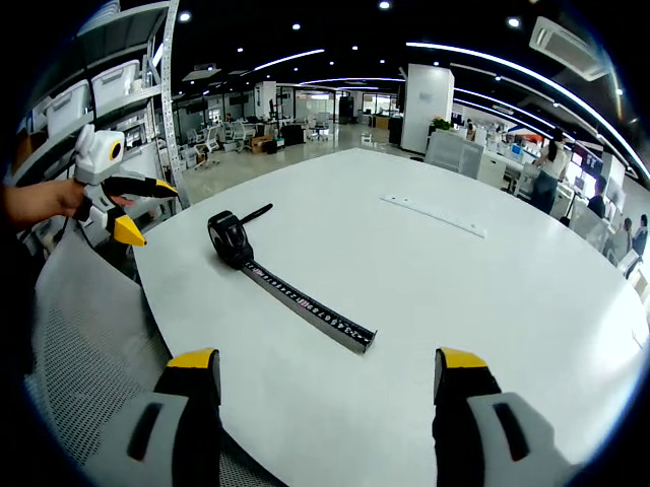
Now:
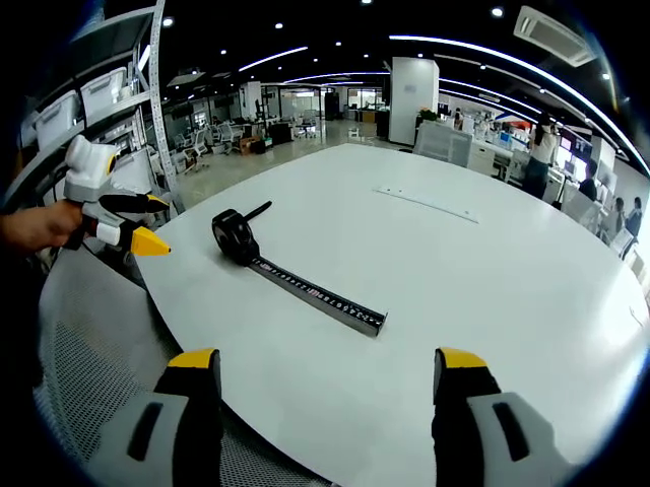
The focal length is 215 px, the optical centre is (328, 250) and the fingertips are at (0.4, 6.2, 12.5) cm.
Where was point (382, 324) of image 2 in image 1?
[370, 342]
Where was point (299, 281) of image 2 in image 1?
[289, 289]
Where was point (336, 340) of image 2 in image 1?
[324, 354]
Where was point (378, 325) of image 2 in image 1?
[366, 342]
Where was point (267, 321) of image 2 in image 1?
[254, 328]
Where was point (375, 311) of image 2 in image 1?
[364, 328]
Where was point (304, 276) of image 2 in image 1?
[294, 285]
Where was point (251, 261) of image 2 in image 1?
[244, 265]
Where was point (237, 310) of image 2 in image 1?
[225, 315]
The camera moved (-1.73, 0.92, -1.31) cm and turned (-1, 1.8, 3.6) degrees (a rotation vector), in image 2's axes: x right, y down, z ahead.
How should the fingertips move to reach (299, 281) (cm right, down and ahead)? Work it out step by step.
In image 1: (289, 289)
Lens distortion: small
Without the rotation = (289, 289) rotated by (1, -1.8, -3.6) degrees = (285, 288)
Disparity in x = 285 - 299 = -14 px
Pixels from centre = 285 - 328 = -43 px
Depth = (focal length · move right - pixels from centre · move ahead) / disparity = (215 · (-1.73) - (-43) · (-1.31)) / (-14) = (-371.95 - 56.33) / (-14) = -428.28 / (-14) = 30.6 cm
Right of the camera = (x - centre x) · depth / focal length = (299 - 328) · 30.6 / 215 = -4.1 cm
Down from the camera = (y - centre y) · depth / focal length = (281 - 250) · 30.6 / 215 = 4.4 cm
From the fingertips = (right, down, depth) - fingertips = (-4.1, 4.4, 30.6) - (0.4, 6.2, 12.5) = (-4.5, -1.8, 18.1) cm
Is that point where the fingertips would close? no
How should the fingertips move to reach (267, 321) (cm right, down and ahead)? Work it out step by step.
In image 1: (254, 328)
Lens distortion: too large to triangulate
Depth by eye ≈ 26.8 cm
Right of the camera ≈ -8.1 cm
Down from the camera ≈ 9.4 cm
From the fingertips = (right, down, depth) - fingertips = (-8.1, 9.4, 26.8) - (0.4, 6.2, 12.5) = (-8.5, 3.2, 14.3) cm
Is that point where the fingertips would close? no
